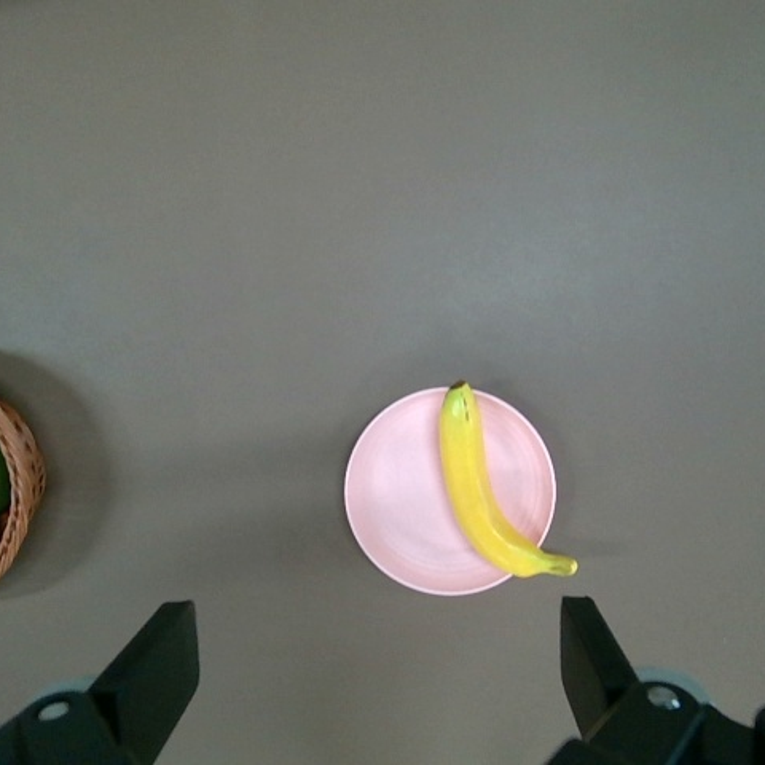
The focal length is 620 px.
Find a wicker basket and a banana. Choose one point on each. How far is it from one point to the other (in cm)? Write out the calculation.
Wicker basket: pixel (13, 525), depth ≈ 54.4 cm
Banana: pixel (485, 525), depth ≈ 57.2 cm
Difference in the image plane ≈ 42.3 cm
Depth difference = 57.2 − 54.4 = 2.8 cm
Straight-line distance = √(difference in the image plane² + depth difference²) = √(42.3² + 2.8²) = 42.4 cm
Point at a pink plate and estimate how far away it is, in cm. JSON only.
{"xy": [404, 525], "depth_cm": 59.5}
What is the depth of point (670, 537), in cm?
59.5
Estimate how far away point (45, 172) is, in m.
0.589
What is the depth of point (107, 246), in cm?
59.2
